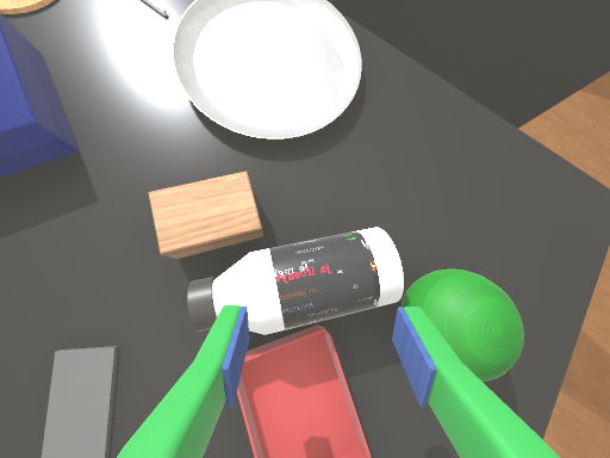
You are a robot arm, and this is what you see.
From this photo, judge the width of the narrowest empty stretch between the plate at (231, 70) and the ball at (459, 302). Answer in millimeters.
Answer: about 132 mm
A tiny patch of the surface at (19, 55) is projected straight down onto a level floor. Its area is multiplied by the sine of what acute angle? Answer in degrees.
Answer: about 0°
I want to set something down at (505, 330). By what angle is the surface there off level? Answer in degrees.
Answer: about 8°
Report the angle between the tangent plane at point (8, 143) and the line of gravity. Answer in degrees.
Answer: about 0°
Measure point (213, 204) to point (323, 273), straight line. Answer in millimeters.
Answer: about 81 mm
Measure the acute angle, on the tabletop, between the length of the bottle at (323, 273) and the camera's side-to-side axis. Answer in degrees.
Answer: about 12°
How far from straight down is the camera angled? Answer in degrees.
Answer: about 13°
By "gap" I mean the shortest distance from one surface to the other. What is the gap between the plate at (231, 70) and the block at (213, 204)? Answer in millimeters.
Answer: about 35 mm
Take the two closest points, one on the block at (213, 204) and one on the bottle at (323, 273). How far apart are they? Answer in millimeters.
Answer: about 12 mm
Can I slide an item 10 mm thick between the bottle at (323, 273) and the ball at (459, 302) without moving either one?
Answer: no
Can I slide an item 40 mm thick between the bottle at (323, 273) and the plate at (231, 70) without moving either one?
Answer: yes
